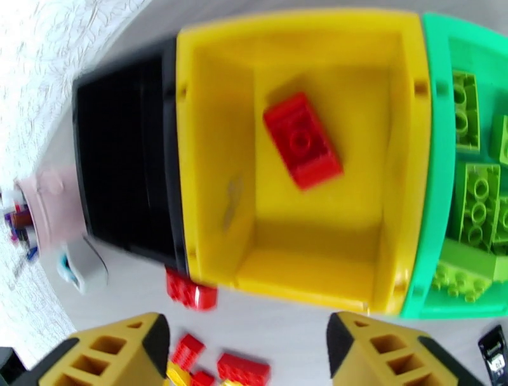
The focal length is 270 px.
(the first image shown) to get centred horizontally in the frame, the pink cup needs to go right.
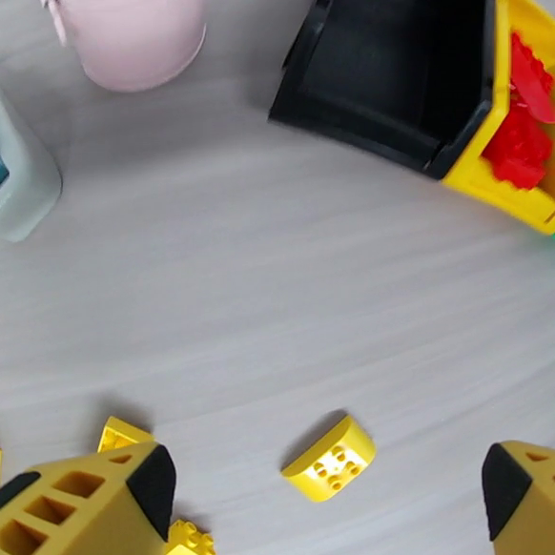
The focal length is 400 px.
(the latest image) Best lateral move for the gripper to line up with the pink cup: left.
